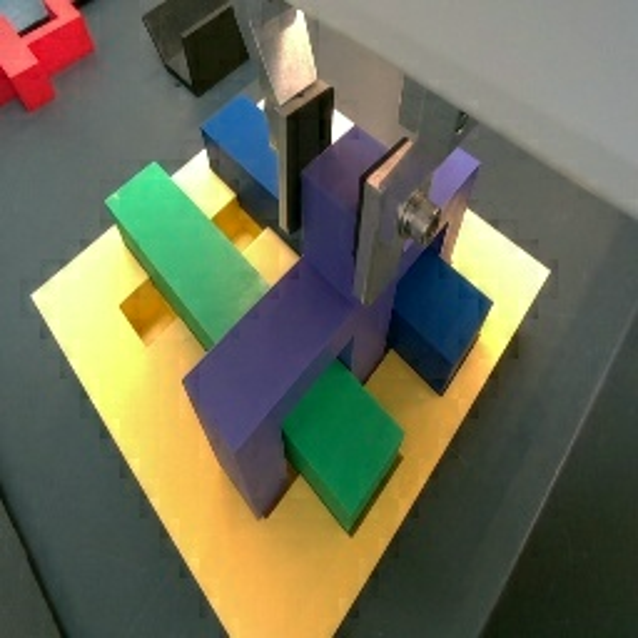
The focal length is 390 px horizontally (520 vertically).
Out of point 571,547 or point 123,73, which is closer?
point 571,547

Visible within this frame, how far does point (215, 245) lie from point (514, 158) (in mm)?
285

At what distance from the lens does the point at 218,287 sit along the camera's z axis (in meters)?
0.208

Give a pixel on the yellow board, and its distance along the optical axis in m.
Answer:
(150,499), 0.191 m

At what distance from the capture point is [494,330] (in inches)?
8.74

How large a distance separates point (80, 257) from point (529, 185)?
357 mm

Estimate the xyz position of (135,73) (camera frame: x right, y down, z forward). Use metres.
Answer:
(-0.197, -0.209, 0.433)

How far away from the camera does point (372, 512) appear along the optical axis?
184 mm

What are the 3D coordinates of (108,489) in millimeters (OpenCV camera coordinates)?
(-130, 81, 248)

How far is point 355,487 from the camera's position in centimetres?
16.3

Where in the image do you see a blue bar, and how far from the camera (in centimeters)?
(444, 320), 19.5 centimeters

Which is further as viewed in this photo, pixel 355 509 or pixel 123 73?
pixel 123 73

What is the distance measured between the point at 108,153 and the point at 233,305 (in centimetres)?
26.5

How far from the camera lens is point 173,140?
38.3cm

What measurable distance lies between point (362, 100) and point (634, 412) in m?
0.301

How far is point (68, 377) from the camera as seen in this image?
0.281 meters

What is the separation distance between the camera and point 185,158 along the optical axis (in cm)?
37.2

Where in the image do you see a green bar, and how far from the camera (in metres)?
(185, 250), 0.219 metres

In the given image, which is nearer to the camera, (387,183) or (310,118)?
(387,183)

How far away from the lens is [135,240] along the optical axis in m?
0.225
